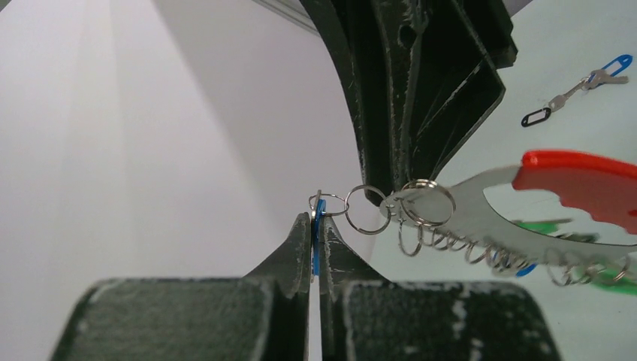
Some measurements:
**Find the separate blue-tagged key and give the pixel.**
[601, 76]

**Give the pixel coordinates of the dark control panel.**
I can't see the dark control panel here.

